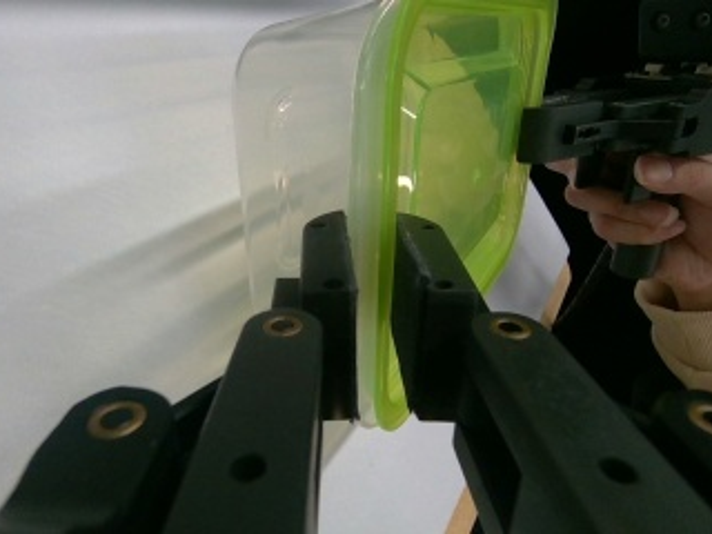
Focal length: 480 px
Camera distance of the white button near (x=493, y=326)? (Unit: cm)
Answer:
There isn't a white button in this view.
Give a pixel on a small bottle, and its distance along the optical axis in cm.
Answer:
There isn't a small bottle in this view.
